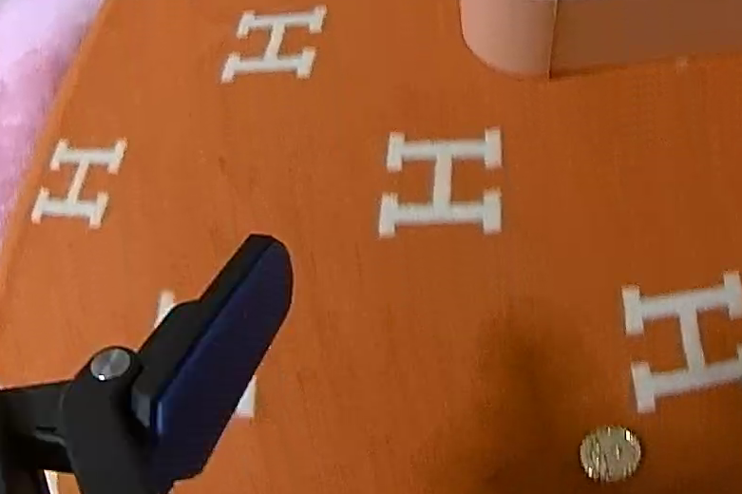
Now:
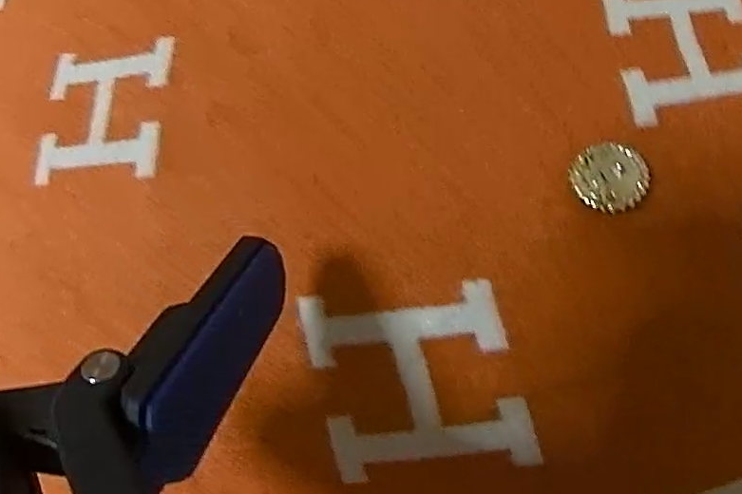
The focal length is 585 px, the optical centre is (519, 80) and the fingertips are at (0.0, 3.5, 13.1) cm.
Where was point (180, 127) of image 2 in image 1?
[271, 379]
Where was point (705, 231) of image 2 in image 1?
[686, 490]
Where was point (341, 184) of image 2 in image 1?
[403, 445]
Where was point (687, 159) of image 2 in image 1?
[676, 439]
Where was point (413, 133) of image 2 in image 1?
[461, 411]
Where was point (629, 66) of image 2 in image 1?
[638, 361]
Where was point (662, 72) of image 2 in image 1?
[665, 365]
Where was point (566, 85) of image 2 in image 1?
[585, 377]
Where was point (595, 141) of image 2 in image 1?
[602, 425]
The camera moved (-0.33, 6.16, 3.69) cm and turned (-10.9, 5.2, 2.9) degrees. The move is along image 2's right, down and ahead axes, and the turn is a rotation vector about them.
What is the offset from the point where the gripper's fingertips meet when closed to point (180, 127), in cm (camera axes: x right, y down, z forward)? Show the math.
Same point in image 1: (271, 379)
Lens distortion: too large to triangulate
Depth ~ 14.0 cm
Right of the camera ~ -9.2 cm
Down from the camera ~ 1.3 cm
Offset = (right, down, depth) - fingertips = (-9.2, 1.3, 14.0) - (0.0, 3.5, 13.1) = (-9.2, -2.2, 0.9) cm
Between the fingers? no
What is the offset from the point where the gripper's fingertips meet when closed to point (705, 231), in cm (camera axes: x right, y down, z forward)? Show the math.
Same point in image 1: (686, 490)
Lens distortion: too large to triangulate
Depth ~ 13.9 cm
Right of the camera ~ 4.7 cm
Down from the camera ~ 3.8 cm
Offset = (right, down, depth) - fingertips = (4.7, 3.8, 13.9) - (0.0, 3.5, 13.1) = (4.7, 0.3, 0.8) cm
Between the fingers? maybe
